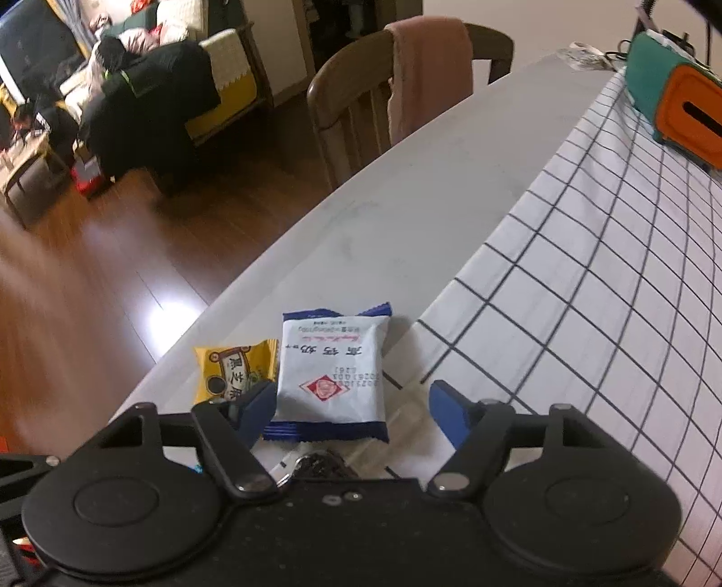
### Who's closer to the camera, the surface at x=127, y=309 or the surface at x=463, y=292? Use a full sentence.
Weighing the surface at x=127, y=309 against the surface at x=463, y=292 for camera distance, the nearer is the surface at x=463, y=292.

### Can you tell how far the surface at x=269, y=288 is from the camera? Use a full sentence.
The depth of the surface at x=269, y=288 is 22.4 cm.

### Which object lies further away from the lens, the surface at x=298, y=319 or the surface at x=194, y=109? Use a full sentence.
For the surface at x=298, y=319 versus the surface at x=194, y=109, the deeper object is the surface at x=194, y=109.

### quick check: the surface at x=98, y=292 or the surface at x=495, y=269 closer to cam? Use a full sentence.
Of the surface at x=98, y=292 and the surface at x=495, y=269, the camera is closer to the surface at x=495, y=269.

### Taking depth into account, what's the distance between the surface at x=495, y=269 and the surface at x=463, y=292? Use a full sentence.
The segment joining the surface at x=495, y=269 and the surface at x=463, y=292 has a length of 3.1 cm.

